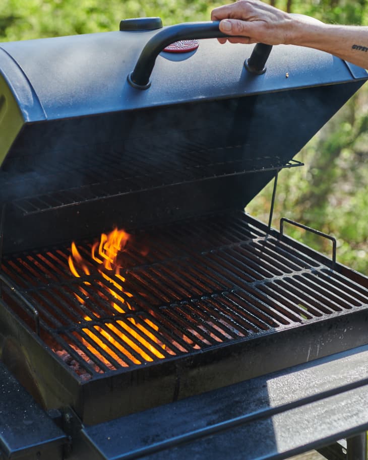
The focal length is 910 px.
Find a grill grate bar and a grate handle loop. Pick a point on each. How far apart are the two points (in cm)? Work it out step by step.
Grill grate bar: at (329, 290), depth ≈ 199.6 cm
Grate handle loop: at (312, 232), depth ≈ 208.6 cm
Gap in the image plane ≈ 13.2 cm
Depth gap = 208.6 − 199.6 = 9.0 cm
Total distance = √(gap in the image plane² + depth gap²) = √(13.2² + 9.0²) = 16.0 cm
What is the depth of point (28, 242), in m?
2.06
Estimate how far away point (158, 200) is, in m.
2.19
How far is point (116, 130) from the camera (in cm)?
194.3
